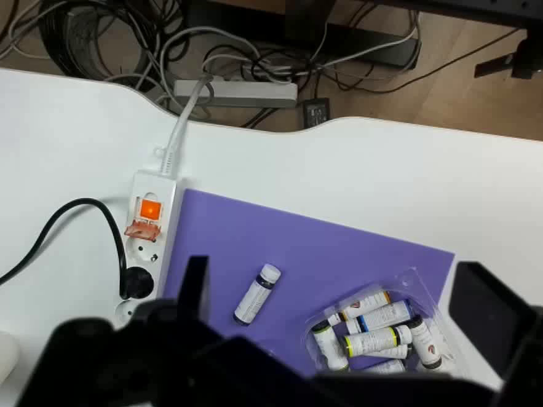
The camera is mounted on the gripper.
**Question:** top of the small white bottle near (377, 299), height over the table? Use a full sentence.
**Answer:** The top of the small white bottle near (377, 299) is 3.1 cm above the table.

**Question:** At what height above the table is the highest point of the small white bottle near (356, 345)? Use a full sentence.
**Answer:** Measured up from the table, the highest point of the small white bottle near (356, 345) is at 5.6 cm.

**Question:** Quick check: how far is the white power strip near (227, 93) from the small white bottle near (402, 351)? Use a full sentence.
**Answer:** The actual distance between the white power strip near (227, 93) and the small white bottle near (402, 351) is close to 90.0 cm.

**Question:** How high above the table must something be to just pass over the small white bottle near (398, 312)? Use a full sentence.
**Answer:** Measured up from the table, the highest point of the small white bottle near (398, 312) is at 3.9 cm.

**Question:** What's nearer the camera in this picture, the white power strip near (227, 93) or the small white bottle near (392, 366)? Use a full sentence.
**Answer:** Weighing the white power strip near (227, 93) against the small white bottle near (392, 366) for camera distance, the nearer is the small white bottle.

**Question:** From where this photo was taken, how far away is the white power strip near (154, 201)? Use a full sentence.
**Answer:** The depth of the white power strip near (154, 201) is 50.2 cm.

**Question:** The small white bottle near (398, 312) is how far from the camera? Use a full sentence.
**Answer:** The small white bottle near (398, 312) appears at a camera distance of 52.4 cm.

